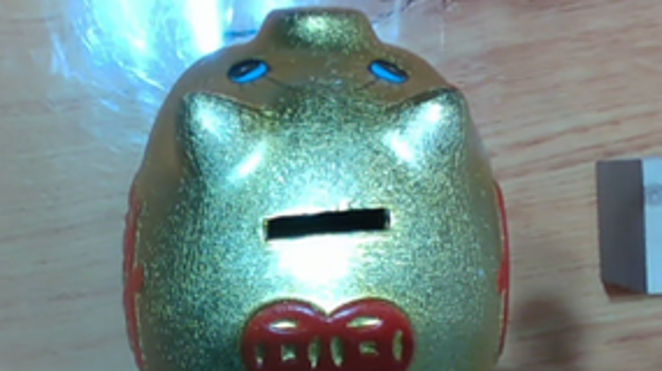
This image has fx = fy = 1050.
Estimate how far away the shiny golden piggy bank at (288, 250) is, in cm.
33.3
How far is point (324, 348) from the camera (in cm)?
30.4
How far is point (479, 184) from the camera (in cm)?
32.7
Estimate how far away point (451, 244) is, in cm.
31.4
